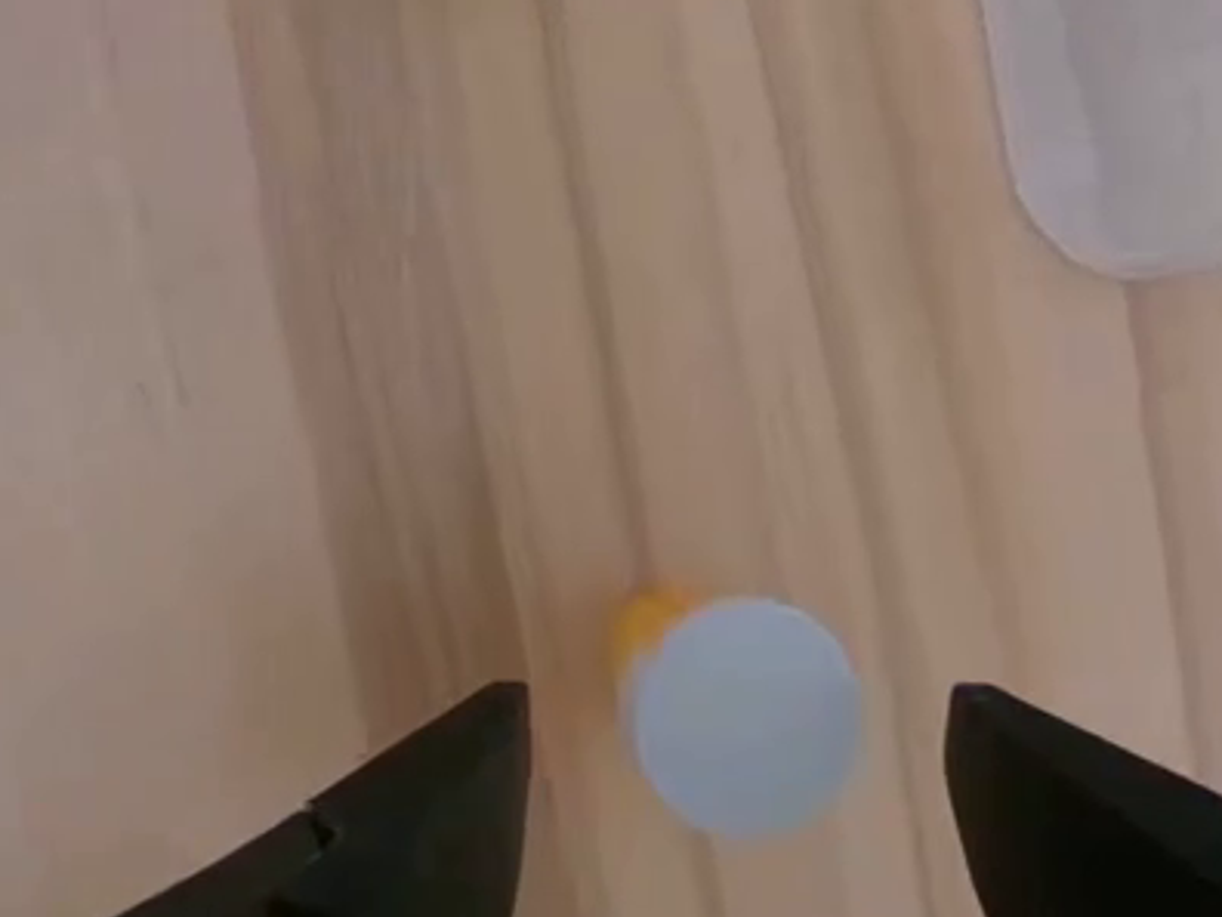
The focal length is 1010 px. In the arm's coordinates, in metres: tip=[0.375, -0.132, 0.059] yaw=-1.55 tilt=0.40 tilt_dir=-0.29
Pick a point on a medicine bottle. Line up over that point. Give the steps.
Medicine bottle: pixel (742, 714)
Where the gripper would land: (752, 718)
Gap right in the picture ≈ -0.001 m
Gap up in the picture ≈ 0.001 m
Picture right, in the arm's axes = (cos(yaw), sin(yaw)) = (cos(-1.55), sin(-1.55)) = (0.021, -1.000)
Picture up, in the arm's axes = (-sin(yaw), cos(yaw)) = (1.000, 0.021)
Move = gap right × picture right + gap up × picture up = -0.001 × (0.021, -1.000) + 0.001 × (1.000, 0.021) = (0.001, 0.001) m
Target = tip + move = (0.375, -0.132) + (0.001, 0.001) = (0.376, -0.131) m
Distance to move = √(0.001² + 0.001²) = 0.001 m
Already lined up (within 0.02 m)? 0.001 < 0.02, so yes
